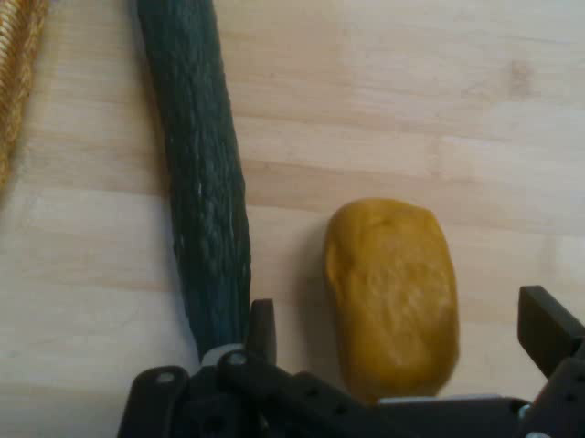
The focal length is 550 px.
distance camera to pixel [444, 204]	29 cm
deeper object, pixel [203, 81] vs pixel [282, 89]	pixel [282, 89]
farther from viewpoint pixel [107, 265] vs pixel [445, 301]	pixel [107, 265]
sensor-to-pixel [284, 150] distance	29 cm
